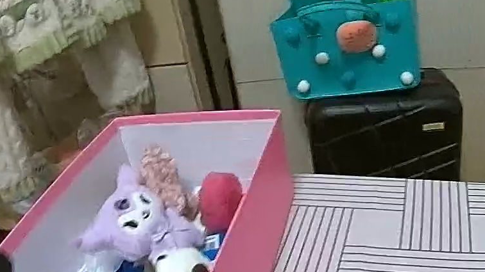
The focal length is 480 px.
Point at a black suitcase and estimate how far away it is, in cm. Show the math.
Position in the image: (403, 133)
Edges: (304, 117), (461, 125)
Apparent size = √((461 − 304)² + (125 − 117)²) = 157 px
Real size ≈ 34.3 cm
Distance = focal length × real size ÷ apparent size = 480 × 34.3 ÷ 157 = 104.9 cm
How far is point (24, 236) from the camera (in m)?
0.382
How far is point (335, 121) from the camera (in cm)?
100.1
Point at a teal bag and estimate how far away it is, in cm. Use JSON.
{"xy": [339, 43], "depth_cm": 94.1}
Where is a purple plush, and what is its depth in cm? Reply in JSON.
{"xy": [132, 223], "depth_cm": 40.7}
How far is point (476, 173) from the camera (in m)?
1.263
